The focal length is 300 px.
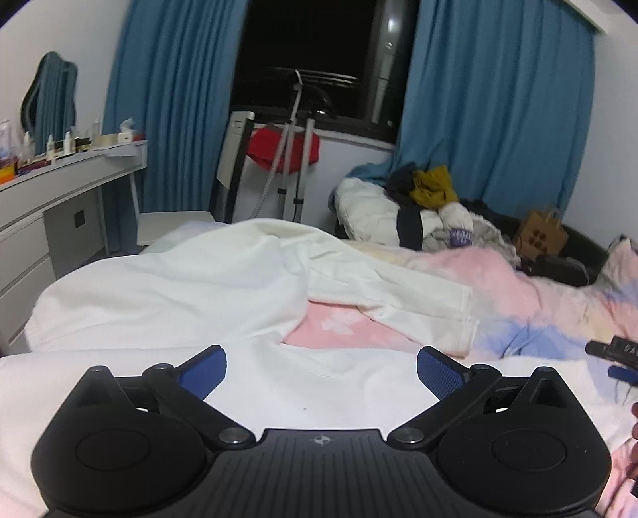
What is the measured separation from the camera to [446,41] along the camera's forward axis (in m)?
1.21

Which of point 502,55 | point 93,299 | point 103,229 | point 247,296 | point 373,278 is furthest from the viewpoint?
point 103,229

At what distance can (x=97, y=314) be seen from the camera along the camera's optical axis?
31.3cm

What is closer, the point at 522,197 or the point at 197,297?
the point at 197,297

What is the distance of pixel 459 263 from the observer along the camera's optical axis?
75.8cm

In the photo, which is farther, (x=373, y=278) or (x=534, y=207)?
(x=534, y=207)

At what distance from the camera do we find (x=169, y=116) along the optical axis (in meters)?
1.47

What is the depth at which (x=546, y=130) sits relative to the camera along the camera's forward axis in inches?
56.08

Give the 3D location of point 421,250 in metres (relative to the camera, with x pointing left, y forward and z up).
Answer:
(-0.430, 1.262, 0.126)

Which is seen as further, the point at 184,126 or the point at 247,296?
the point at 184,126

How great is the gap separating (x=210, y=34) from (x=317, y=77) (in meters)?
0.74

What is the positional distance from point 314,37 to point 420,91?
0.77 meters

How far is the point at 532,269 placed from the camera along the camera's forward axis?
1.20 meters

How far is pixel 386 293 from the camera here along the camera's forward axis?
0.62 metres

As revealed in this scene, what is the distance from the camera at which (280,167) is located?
1.57 metres

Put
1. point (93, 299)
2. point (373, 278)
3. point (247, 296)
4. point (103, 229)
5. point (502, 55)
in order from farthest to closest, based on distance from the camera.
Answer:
point (103, 229) > point (502, 55) > point (373, 278) > point (247, 296) > point (93, 299)

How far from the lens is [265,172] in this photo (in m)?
1.64

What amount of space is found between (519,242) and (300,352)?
6.067ft

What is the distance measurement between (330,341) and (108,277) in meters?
0.36

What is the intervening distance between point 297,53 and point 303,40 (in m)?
0.10

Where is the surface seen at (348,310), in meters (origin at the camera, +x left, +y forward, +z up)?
(-0.046, 0.542, -0.057)

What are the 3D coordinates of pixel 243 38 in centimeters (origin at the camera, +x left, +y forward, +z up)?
(51.0, 138.0, 152.4)

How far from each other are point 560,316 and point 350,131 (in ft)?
5.05
